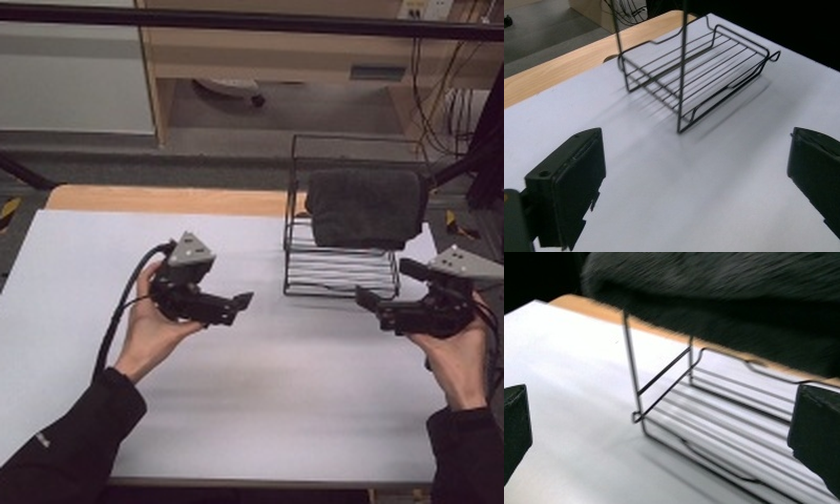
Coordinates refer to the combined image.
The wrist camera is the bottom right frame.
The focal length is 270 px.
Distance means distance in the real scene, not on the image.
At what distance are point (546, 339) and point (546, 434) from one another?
0.831ft

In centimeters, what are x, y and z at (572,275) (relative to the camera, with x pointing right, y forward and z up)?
(-60.5, 158.3, 62.8)

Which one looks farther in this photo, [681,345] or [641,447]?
[681,345]

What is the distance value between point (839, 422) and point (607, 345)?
437mm

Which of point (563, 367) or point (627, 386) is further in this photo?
point (563, 367)

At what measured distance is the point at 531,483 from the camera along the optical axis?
275 millimetres

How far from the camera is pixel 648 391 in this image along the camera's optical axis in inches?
14.99

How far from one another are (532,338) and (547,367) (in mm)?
127

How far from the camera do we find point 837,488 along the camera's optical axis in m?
0.083

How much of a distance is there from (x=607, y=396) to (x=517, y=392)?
304 mm

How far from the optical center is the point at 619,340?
491mm

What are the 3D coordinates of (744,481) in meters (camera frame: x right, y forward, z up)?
(0.069, 0.279, -0.102)

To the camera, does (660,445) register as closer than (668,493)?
No

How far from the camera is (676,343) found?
1.562ft

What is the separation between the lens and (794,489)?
10.67 inches

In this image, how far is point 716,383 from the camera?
39.1 cm

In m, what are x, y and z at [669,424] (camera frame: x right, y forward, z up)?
(-0.003, 0.336, -0.056)

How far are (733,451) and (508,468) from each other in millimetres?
264

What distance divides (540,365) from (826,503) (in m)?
0.423

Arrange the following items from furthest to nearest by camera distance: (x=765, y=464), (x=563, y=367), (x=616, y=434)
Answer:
(x=563, y=367) > (x=616, y=434) > (x=765, y=464)

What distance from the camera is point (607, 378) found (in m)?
0.409

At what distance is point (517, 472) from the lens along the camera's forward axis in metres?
0.285

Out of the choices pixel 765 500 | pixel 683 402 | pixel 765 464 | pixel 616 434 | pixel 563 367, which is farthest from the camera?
pixel 563 367
